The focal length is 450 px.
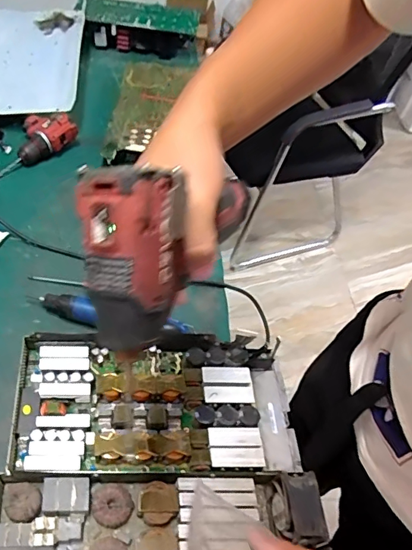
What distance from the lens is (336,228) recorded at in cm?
207.3

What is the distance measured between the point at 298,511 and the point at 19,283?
545 millimetres

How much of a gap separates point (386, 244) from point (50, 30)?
1.510m

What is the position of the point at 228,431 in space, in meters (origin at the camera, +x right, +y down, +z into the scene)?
(0.027, 0.216, 0.590)

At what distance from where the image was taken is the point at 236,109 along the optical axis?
0.363m

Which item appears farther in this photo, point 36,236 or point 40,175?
point 40,175

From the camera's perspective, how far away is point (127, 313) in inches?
10.77

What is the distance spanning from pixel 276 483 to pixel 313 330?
114.0cm

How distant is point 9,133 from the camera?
0.952 meters

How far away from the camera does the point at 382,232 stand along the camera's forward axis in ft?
6.992

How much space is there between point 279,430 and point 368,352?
0.176m

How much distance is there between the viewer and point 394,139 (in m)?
2.610

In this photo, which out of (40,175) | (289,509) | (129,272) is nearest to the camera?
(129,272)

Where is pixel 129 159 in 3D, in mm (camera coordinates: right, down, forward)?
(-169, -228, 973)

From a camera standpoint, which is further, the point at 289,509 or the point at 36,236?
the point at 36,236

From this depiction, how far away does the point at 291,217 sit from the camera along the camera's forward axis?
6.736 feet

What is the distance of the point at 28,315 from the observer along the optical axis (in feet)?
2.269

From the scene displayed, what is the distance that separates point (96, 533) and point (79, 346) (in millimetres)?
258

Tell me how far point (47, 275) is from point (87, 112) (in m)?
0.464

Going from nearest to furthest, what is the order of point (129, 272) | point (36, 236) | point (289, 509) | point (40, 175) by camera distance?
point (129, 272) < point (289, 509) < point (36, 236) < point (40, 175)

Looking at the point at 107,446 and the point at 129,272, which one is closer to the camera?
the point at 129,272

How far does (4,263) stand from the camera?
750mm

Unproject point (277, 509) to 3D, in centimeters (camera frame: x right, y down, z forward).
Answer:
(8.6, 29.4, 53.2)
